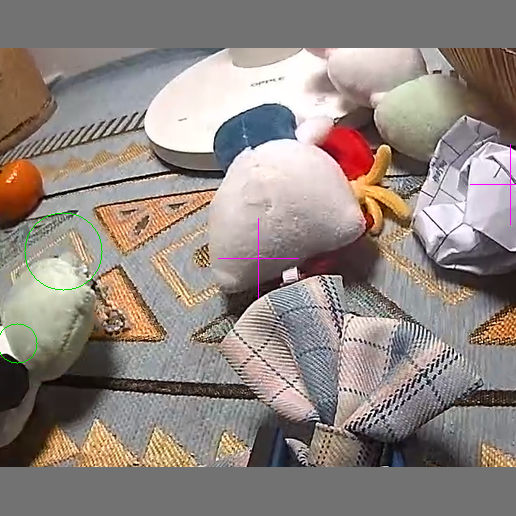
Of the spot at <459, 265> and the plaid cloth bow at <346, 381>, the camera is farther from the spot at <459, 265>.
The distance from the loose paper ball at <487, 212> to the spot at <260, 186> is 7.7 centimeters.
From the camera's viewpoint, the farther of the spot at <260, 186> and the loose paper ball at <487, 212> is the spot at <260, 186>.
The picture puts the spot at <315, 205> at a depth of 16.6 centimeters.
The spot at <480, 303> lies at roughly 15.6 centimeters from the camera.
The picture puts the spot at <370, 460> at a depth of 10.6 centimeters.
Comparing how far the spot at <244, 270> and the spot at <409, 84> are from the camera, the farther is the spot at <409, 84>.
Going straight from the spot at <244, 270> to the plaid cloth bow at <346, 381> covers 7.2 centimeters.
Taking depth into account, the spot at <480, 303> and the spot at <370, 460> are 7.8 centimeters apart.
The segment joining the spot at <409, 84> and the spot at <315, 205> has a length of 8.7 centimeters.
